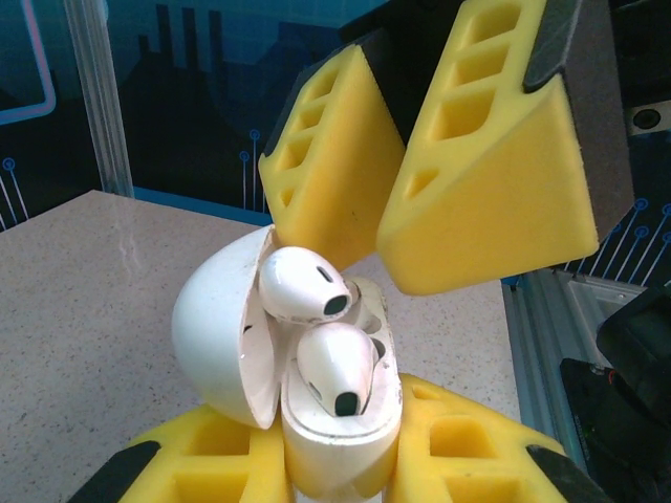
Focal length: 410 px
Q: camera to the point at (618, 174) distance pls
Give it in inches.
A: 3 in
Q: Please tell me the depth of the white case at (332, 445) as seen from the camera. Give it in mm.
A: 59 mm
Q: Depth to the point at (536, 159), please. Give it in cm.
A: 6 cm
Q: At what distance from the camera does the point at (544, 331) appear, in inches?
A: 20 in
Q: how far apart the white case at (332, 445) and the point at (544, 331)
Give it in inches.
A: 20 in
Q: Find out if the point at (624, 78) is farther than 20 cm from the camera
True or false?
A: false
